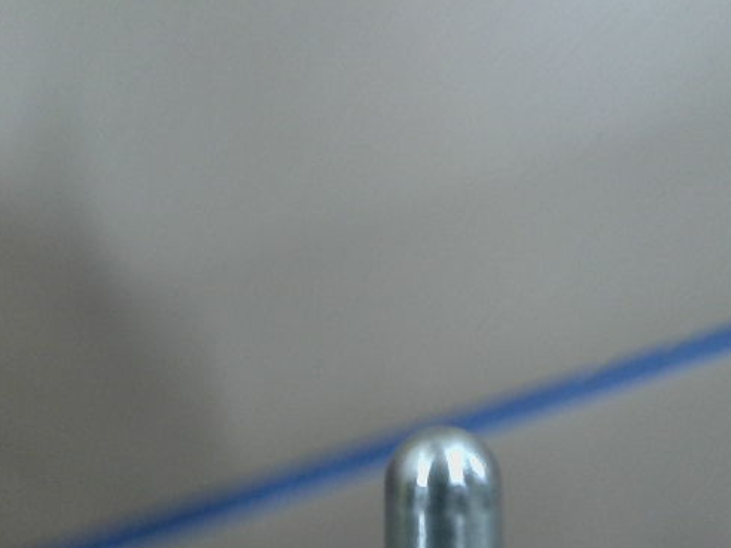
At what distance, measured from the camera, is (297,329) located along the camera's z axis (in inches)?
9.89

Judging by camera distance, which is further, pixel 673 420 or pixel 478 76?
pixel 478 76

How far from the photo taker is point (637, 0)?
0.269 m

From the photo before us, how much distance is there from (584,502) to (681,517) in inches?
1.35

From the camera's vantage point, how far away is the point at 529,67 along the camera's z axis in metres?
0.266

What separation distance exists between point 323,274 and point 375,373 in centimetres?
4.0

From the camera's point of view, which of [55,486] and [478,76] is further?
[478,76]

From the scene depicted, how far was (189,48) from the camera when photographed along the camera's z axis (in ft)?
0.882

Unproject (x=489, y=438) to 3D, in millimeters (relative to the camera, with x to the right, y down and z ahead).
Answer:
(44, 58, 244)

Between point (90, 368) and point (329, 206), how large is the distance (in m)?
0.103

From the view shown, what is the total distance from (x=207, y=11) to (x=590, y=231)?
170 millimetres

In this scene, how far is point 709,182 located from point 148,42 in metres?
0.222

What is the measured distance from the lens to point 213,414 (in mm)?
247

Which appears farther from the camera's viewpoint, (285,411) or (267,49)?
(267,49)

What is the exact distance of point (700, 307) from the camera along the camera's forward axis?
0.251m

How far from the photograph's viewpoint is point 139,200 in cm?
26.0

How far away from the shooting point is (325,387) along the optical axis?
248 mm

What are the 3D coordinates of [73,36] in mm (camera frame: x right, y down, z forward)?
(-112, -92, 270)

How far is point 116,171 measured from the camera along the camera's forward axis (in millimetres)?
262

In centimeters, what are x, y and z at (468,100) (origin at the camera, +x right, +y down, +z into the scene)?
(4.0, -6.7, 26.4)

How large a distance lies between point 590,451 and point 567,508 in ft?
0.069
